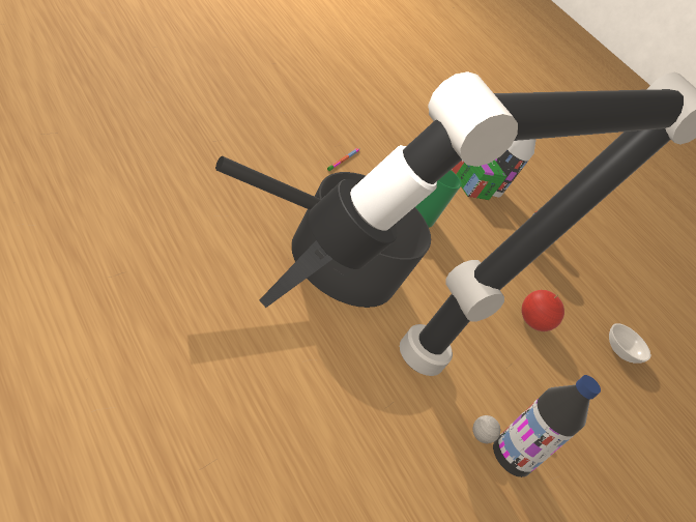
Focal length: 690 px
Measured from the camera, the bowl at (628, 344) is 54.3 inches away.
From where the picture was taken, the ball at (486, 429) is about 38.2 inches away.
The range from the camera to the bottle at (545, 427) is 36.2 inches.
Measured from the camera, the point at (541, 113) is 26.2 inches away.
